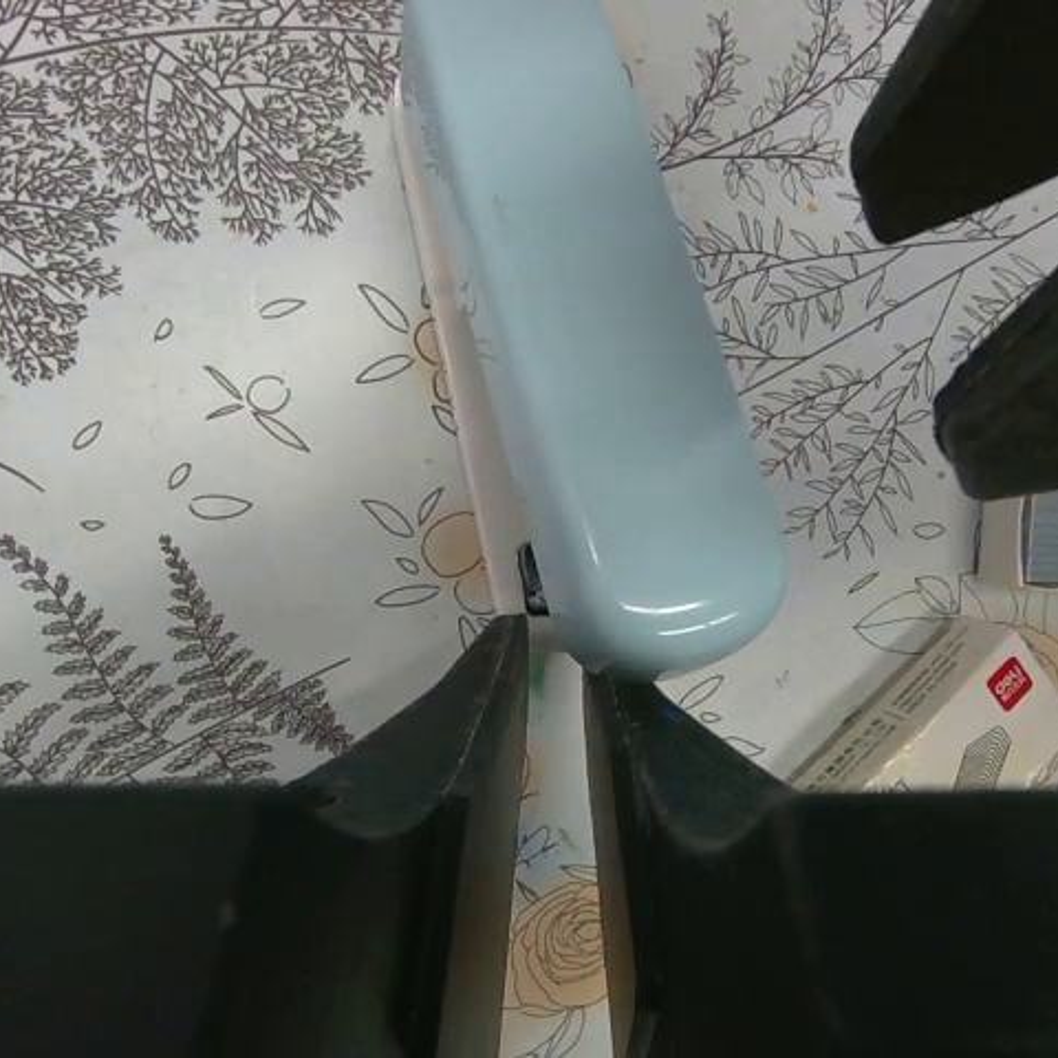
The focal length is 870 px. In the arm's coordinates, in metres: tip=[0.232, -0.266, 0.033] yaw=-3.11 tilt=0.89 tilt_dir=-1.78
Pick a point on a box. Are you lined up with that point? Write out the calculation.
Box: pixel (973, 717)
Where the gripper would land if lowered vertically: (534, 631)
Gap right in the picture ≈ 0.083 m
Gap up in the picture ≈ -0.017 m
Picture right, in the arm's axes = (cos(yaw), sin(yaw)) = (cos(-3.11), sin(-3.11)) = (-1.000, -0.032)
Picture up, in the arm's axes = (-sin(yaw), cos(yaw)) = (0.032, -1.000)
Move = gap right × picture right + gap up × picture up = 0.083 × (-1.000, -0.032) + (-0.017) × (0.032, -1.000) = (-0.084, 0.014) m
Target = tip + move = (0.232, -0.266) + (-0.084, 0.014) = (0.148, -0.252) m
Length of the move = √((-0.084)² + 0.014²) = 0.085 m
Lined up (within 0.02 m)? 0.085 ≥ 0.02, so no
